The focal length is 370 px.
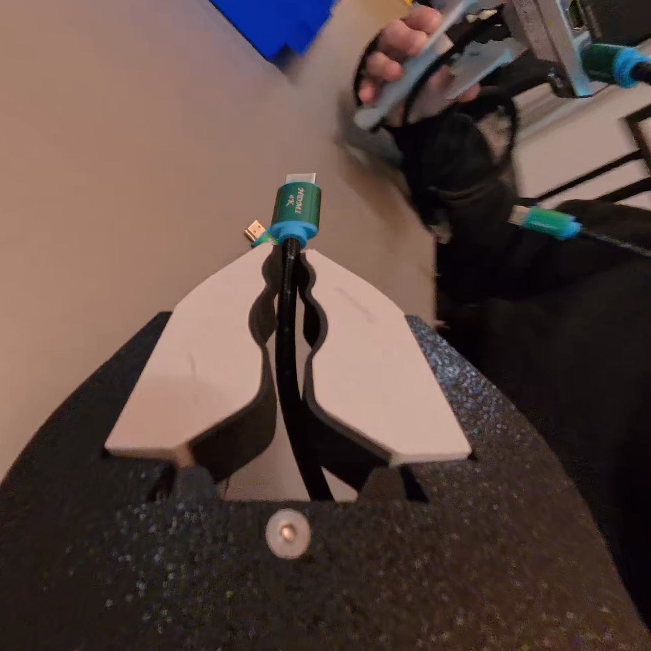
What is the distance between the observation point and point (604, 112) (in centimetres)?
306.4

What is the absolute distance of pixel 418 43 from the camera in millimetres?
259

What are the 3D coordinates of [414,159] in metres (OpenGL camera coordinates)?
(0.096, 0.184, -0.394)

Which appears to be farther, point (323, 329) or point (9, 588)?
point (323, 329)

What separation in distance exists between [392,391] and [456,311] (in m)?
0.449

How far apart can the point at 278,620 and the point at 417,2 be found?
40.7 centimetres

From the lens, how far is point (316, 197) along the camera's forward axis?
0.485ft

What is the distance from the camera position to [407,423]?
0.072m

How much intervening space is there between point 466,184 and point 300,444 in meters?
0.399

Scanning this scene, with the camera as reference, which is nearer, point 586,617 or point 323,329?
point 586,617

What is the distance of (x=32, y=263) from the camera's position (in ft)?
0.518

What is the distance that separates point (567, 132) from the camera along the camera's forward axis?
325.3cm

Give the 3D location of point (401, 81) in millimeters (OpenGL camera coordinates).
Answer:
(66, 216, -308)

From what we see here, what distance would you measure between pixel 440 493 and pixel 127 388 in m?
0.060

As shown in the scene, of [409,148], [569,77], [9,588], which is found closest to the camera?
[9,588]

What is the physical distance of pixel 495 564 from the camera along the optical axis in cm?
5.3

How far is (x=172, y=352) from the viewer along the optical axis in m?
0.080
